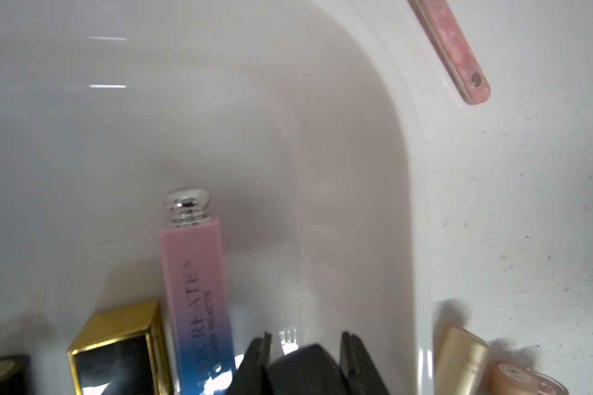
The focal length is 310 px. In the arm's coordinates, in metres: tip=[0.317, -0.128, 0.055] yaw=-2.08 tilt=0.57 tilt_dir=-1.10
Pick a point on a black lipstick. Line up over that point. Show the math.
Black lipstick: pixel (309, 387)
Where the gripper would land: (307, 349)
Error right in the image ≈ -0.007 m
Error up in the image ≈ 0.004 m
Image right, in the arm's axes = (cos(yaw), sin(yaw)) = (cos(-2.08), sin(-2.08)) = (-0.487, -0.873)
Image up, in the arm's axes = (-sin(yaw), cos(yaw)) = (0.873, -0.487)
Move = error right × image right + error up × image up = -0.007 × (-0.487, -0.873) + 0.004 × (0.873, -0.487) = (0.007, 0.004) m
New position = tip + move = (0.317, -0.128) + (0.007, 0.004) = (0.324, -0.124) m
Distance to move = √(0.007² + 0.004²) = 0.008 m
Lined up before the move (within 0.02 m)? 0.008 < 0.02, so yes
